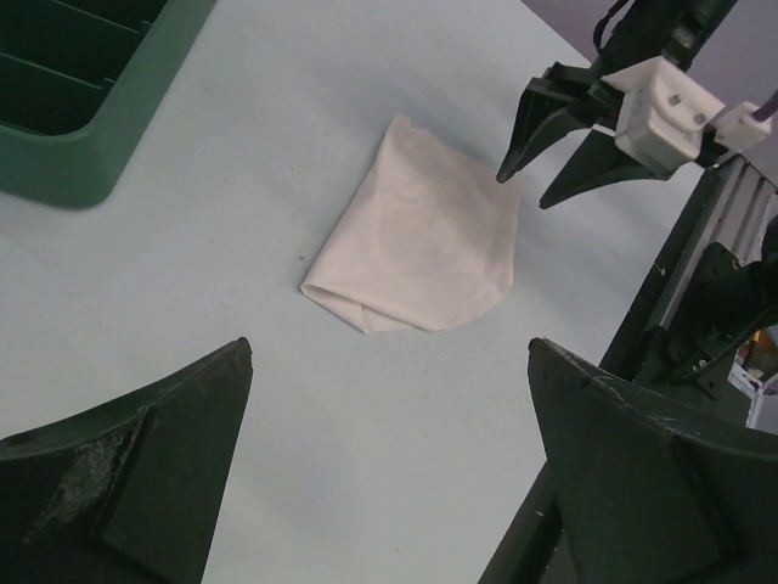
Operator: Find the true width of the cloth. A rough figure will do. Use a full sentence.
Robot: In reality, the cloth is 16 centimetres wide.
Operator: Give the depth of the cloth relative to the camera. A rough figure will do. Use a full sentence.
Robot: The distance from the camera to the cloth is 41 centimetres.
